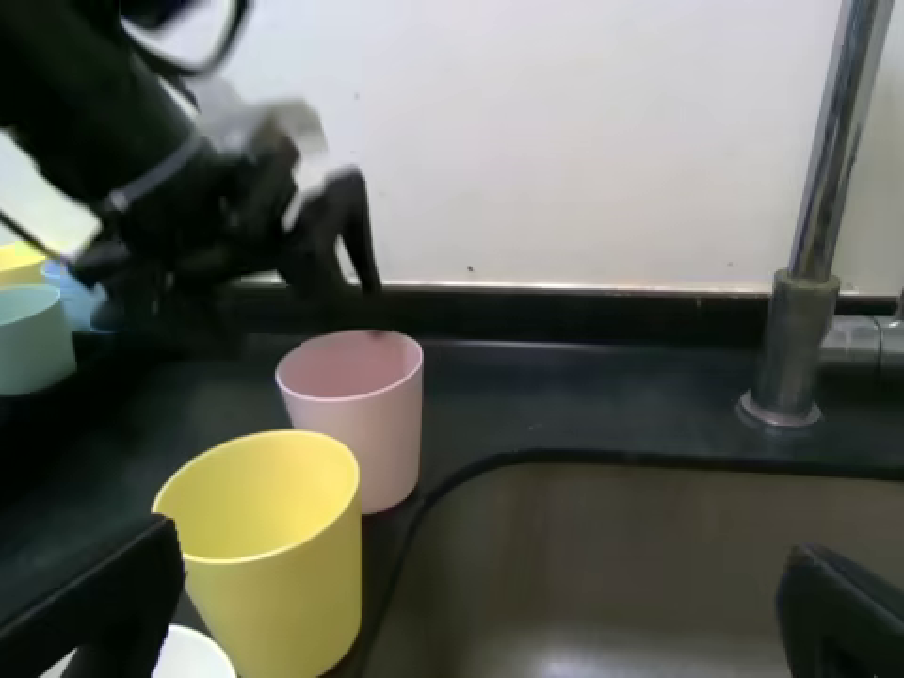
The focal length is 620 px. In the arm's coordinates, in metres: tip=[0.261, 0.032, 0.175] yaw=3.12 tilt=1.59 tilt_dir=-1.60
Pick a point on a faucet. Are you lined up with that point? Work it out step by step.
Faucet: pixel (822, 208)
Spot straight below the gripper: below the picture
Error right in the picture ≈ 0.185 m
Error up in the picture ≈ 0.267 m
Picture right, in the arm's axes = (cos(yaw), sin(yaw)) = (cos(3.12), sin(3.12)) = (-1.000, 0.022)
Picture up, in the arm's axes = (-sin(yaw), cos(yaw)) = (-0.022, -1.000)
Move = error right × picture right + error up × picture up = 0.185 × (-1.000, 0.022) + 0.267 × (-0.022, -1.000) = (-0.191, -0.263) m
New position = tip + move = (0.261, 0.032) + (-0.191, -0.263) = (0.070, -0.231) m
Distance to move = √((-0.191)² + (-0.263)²) = 0.325 m
Lined up (within 0.02 m)? 0.325 ≥ 0.02, so no
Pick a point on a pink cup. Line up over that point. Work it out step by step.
Pink cup: pixel (355, 424)
Spot straight below the gripper: below the picture
Error right in the picture ≈ -0.071 m
Error up in the picture ≈ 0.178 m
Picture right, in the arm's axes = (cos(yaw), sin(yaw)) = (cos(3.12), sin(3.12)) = (-1.000, 0.022)
Picture up, in the arm's axes = (-sin(yaw), cos(yaw)) = (-0.022, -1.000)
Move = error right × picture right + error up × picture up = -0.071 × (-1.000, 0.022) + 0.178 × (-0.022, -1.000) = (0.067, -0.180) m
New position = tip + move = (0.261, 0.032) + (0.067, -0.180) = (0.328, -0.148) m
Distance to move = √(0.067² + (-0.180)²) = 0.192 m
Lined up to begin with (within 0.02 m)? 0.192 ≥ 0.02, so no
